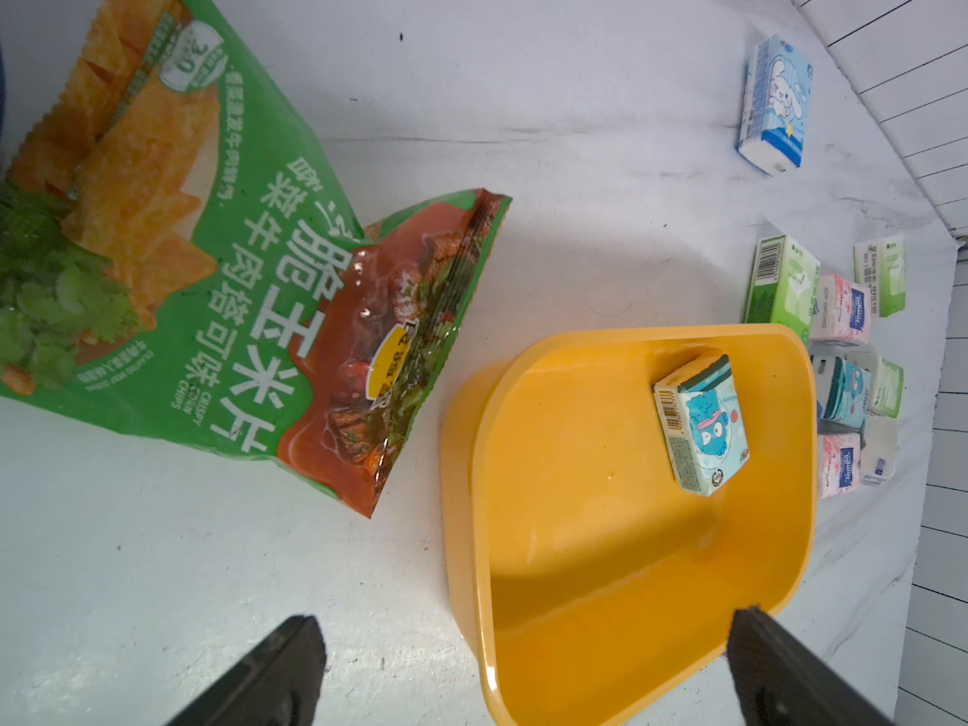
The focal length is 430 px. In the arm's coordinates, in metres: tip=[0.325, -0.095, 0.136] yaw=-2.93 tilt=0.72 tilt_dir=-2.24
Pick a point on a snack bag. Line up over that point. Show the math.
Snack bag: at (166, 289)
Where the gripper would land: (379, 510)
Gap right in the picture ≈ -0.066 m
Gap up in the picture ≈ 0.075 m
Picture right, in the arm's axes = (cos(yaw), sin(yaw)) = (cos(-2.93), sin(-2.93)) = (-0.978, -0.210)
Picture up, in the arm's axes = (-sin(yaw), cos(yaw)) = (0.210, -0.978)
Move = gap right × picture right + gap up × picture up = -0.066 × (-0.978, -0.210) + 0.075 × (0.210, -0.978) = (0.080, -0.059) m
New position = tip + move = (0.325, -0.095) + (0.080, -0.059) = (0.405, -0.154) m
Length of the move = √(0.080² + (-0.059)²) = 0.099 m
Lined up already (within 0.02 m)? 0.099 ≥ 0.02, so no
